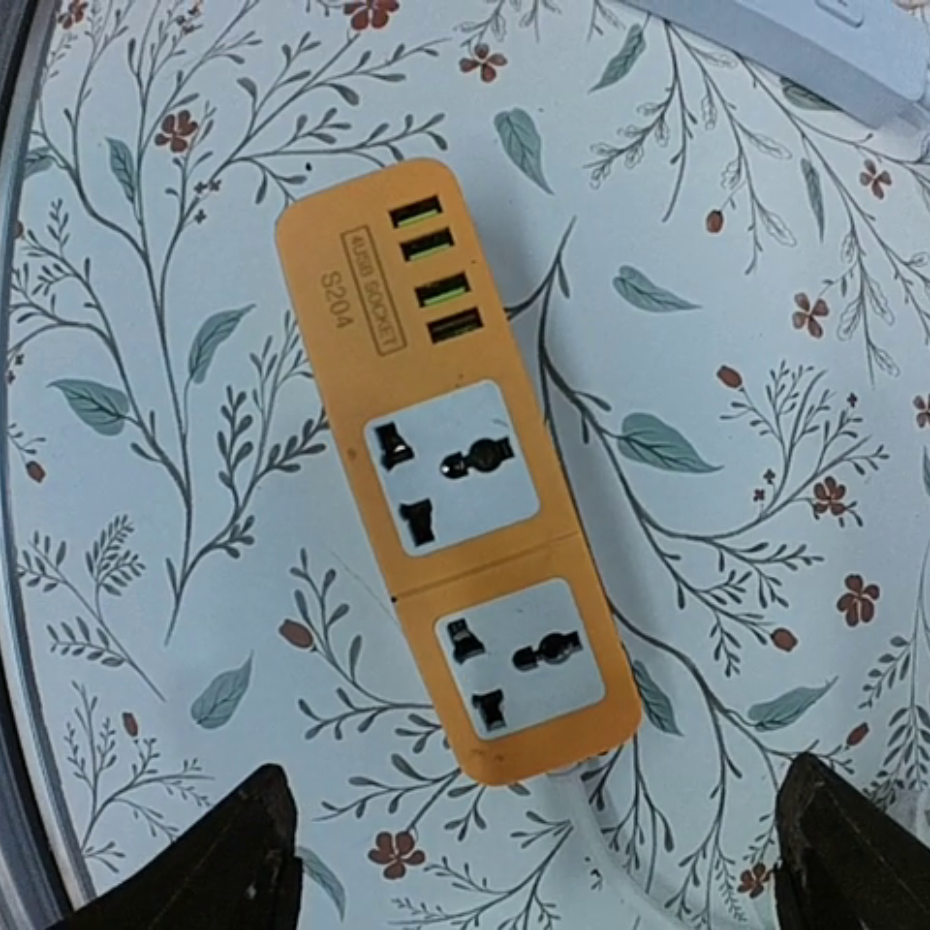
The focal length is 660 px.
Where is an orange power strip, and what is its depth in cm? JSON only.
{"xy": [454, 469], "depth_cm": 15.3}
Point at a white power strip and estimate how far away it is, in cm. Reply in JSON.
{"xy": [859, 53], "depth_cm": 16.9}
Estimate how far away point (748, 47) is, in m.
0.187
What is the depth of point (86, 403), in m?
0.176
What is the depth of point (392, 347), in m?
0.154
